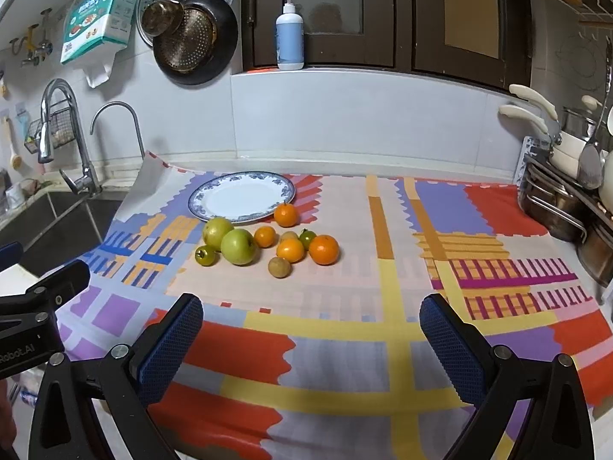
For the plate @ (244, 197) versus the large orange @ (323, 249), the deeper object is the plate.
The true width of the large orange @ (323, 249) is 40 millimeters.
